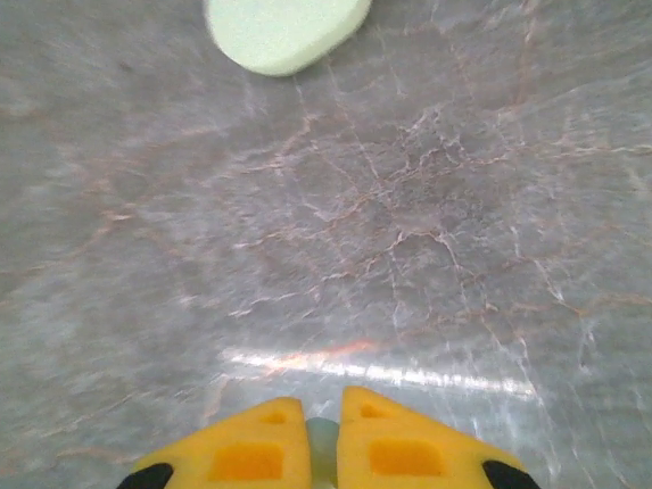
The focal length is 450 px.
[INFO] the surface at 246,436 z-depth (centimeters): 7
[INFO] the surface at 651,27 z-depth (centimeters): 15
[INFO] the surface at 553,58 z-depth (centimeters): 15
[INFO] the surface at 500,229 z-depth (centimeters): 17
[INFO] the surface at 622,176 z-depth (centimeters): 16
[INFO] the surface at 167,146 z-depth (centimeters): 19
